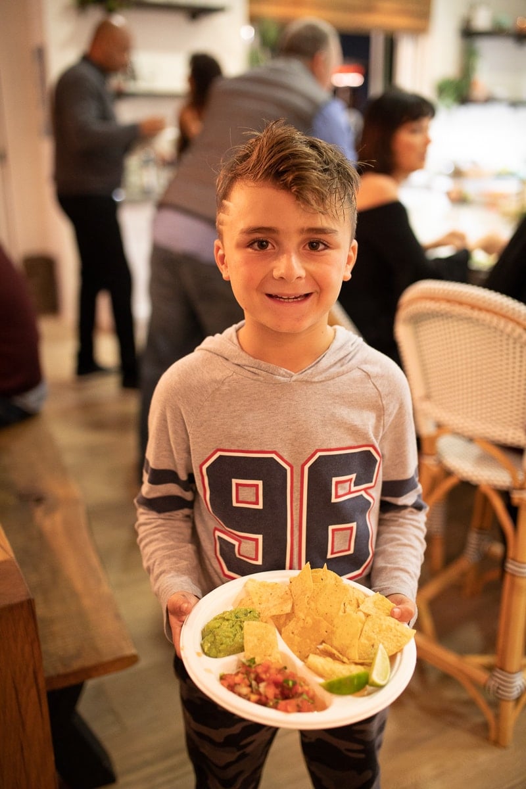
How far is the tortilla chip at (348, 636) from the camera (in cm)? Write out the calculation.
Endpoints: (360, 611), (350, 661)
Actual size ≈ 6.5 cm
Size in the image = √((360 − 350)² + (661 − 611)²) = 51 px
Focal length ≈ 690 px
Distance from the camera = focal length × actual size ÷ size in the image = 690 × 6.5 ÷ 51 = 87.9 cm
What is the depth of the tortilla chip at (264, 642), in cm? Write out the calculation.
Endpoints: (260, 621), (260, 663)
Actual size ≈ 5.3 cm
Size in the image = 663 − 621 = 42 px
Distance from the camera = focal length × actual size ÷ size in the image = 690 × 5.3 ÷ 42 = 87.1 cm
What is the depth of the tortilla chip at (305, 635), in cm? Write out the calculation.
Endpoints: (321, 618), (292, 652)
Actual size ≈ 5.8 cm
Size in the image = √((321 − 292)² + (652 − 618)²) = 45 px
Distance from the camera = focal length × actual size ÷ size in the image = 690 × 5.8 ÷ 45 = 88.9 cm
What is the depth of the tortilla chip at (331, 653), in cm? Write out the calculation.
Endpoints: (317, 646), (349, 661)
Actual size ≈ 4.4 cm
Size in the image = √((349 − 317)² + (661 − 646)²) = 35 px
Distance from the camera = focal length × actual size ÷ size in the image = 690 × 4.4 ÷ 35 = 86.7 cm
